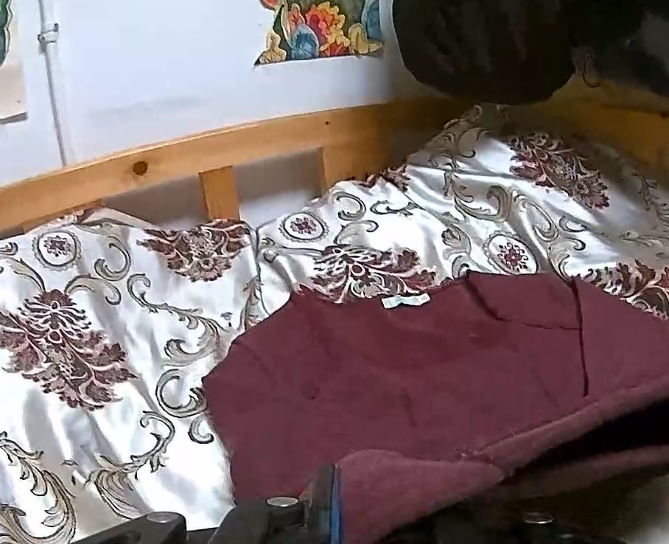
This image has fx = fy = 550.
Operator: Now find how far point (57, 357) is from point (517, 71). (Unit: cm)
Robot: 63.1
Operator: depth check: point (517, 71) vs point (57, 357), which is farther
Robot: point (517, 71)
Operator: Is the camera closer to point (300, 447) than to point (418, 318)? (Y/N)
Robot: Y.
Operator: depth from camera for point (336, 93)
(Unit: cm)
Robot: 89.4
